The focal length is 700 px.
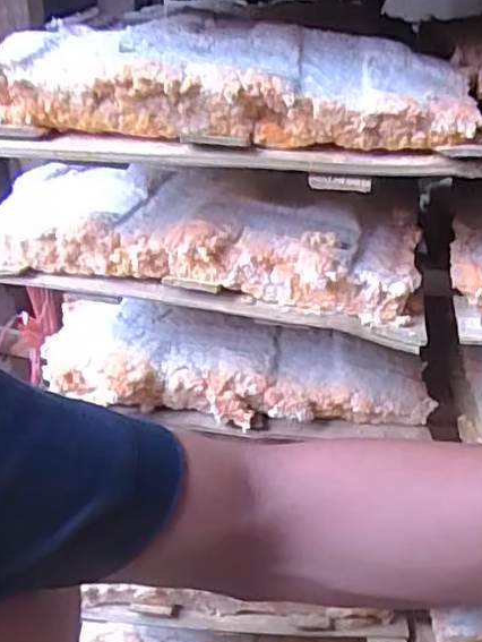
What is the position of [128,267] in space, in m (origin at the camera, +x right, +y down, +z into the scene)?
(-0.054, -0.026, 0.341)

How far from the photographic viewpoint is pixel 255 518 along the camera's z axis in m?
0.27

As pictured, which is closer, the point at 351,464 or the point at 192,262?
the point at 351,464

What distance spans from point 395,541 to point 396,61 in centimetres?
20.9

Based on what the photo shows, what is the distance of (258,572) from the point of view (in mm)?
276

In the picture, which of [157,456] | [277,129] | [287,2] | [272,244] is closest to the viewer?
[157,456]

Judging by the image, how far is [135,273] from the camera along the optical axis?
13.45 inches

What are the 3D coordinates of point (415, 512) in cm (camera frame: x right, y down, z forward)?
(6.6, 7.2, 26.3)

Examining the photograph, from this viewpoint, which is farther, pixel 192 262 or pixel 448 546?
pixel 192 262

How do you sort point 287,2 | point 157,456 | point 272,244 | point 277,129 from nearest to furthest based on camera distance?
point 157,456
point 277,129
point 272,244
point 287,2

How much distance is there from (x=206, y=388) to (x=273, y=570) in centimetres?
13.0

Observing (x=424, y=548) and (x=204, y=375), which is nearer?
(x=424, y=548)

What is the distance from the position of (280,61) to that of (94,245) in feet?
0.39

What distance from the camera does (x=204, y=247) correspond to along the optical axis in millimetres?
324

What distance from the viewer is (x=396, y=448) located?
0.28 m

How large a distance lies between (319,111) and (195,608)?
13.11 inches

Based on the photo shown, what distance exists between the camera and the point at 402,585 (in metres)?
0.27

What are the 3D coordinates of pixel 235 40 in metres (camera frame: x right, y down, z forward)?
(-0.002, -0.125, 0.313)

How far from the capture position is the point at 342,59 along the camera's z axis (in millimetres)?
319

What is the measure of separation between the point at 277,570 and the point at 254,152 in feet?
0.55

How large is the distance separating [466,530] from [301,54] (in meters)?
0.21

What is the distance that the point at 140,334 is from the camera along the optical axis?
410 mm

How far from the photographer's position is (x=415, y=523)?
0.26 m
